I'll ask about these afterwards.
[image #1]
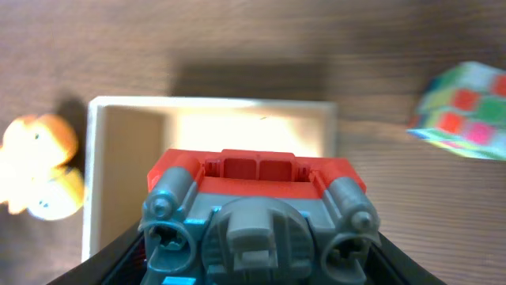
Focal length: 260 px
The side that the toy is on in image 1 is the left.
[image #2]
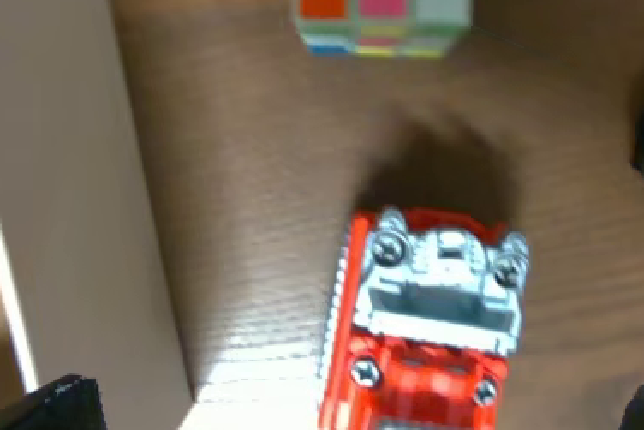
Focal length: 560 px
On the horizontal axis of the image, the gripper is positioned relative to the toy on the left.
